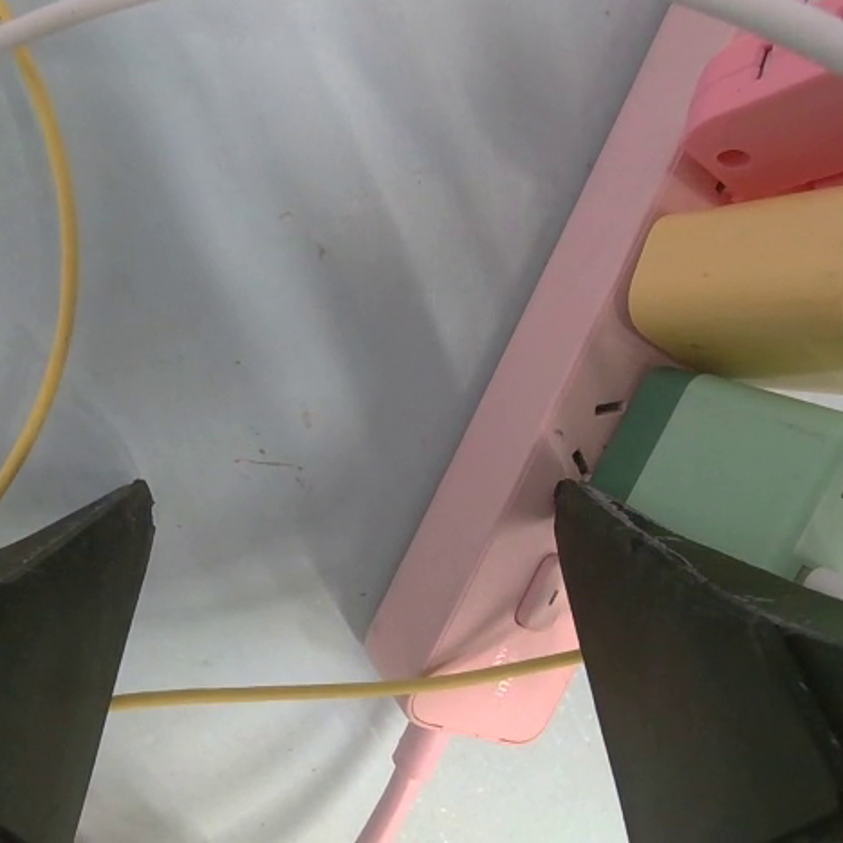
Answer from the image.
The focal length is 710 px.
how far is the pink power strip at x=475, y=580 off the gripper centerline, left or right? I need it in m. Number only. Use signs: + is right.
0.029
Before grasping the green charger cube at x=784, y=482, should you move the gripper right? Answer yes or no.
Yes.
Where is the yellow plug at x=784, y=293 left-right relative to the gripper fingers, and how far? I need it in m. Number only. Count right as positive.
0.075
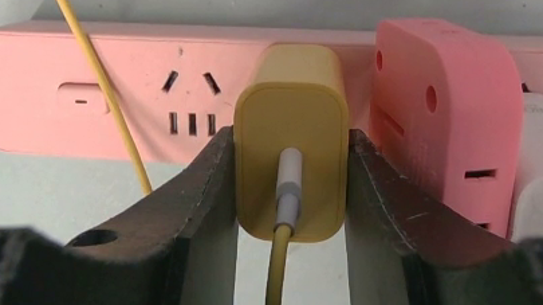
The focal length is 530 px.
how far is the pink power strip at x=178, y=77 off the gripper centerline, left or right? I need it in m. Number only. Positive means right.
-0.037
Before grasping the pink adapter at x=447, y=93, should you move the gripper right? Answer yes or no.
Yes.
